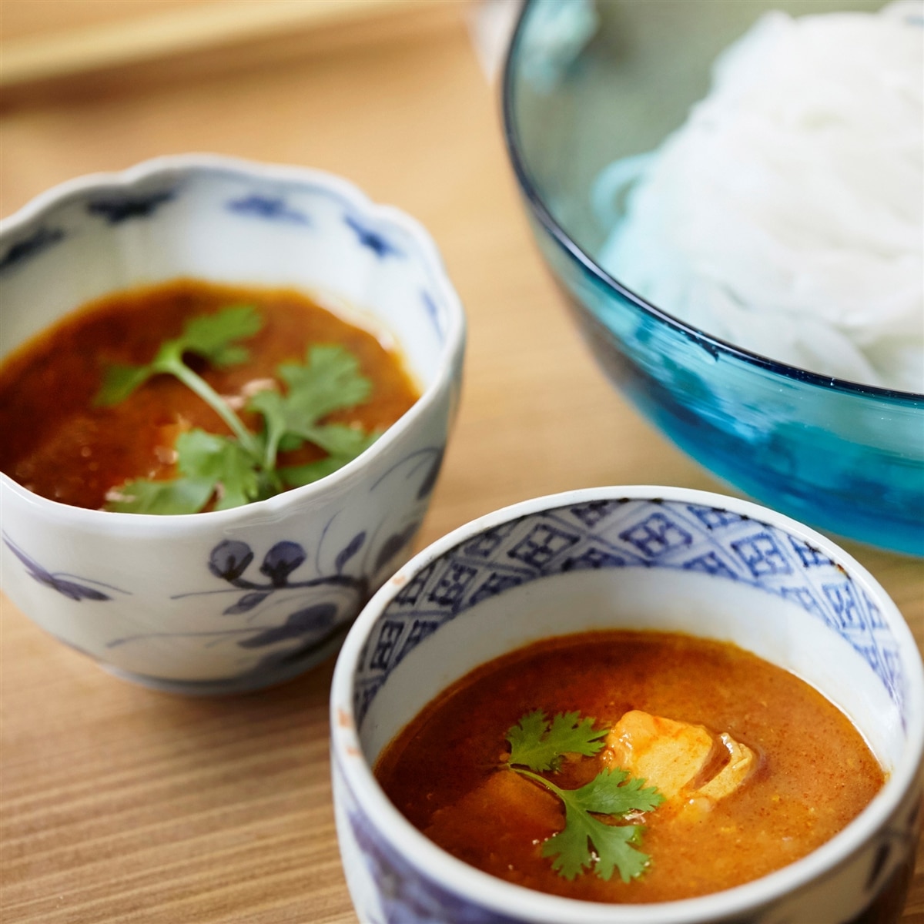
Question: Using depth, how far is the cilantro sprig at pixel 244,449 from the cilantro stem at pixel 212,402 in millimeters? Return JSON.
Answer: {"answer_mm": 18}

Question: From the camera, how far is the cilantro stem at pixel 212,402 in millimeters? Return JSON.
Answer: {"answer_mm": 298}

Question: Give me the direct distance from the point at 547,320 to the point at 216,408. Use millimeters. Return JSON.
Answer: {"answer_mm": 82}

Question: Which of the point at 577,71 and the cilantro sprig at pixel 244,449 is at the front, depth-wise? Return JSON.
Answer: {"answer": "cilantro sprig at pixel 244,449"}

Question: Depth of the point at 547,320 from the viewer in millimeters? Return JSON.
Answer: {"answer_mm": 351}

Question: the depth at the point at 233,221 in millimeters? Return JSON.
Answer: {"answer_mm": 322}

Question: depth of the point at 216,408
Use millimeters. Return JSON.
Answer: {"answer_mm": 299}

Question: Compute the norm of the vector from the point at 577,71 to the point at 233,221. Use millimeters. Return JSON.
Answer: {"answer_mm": 86}

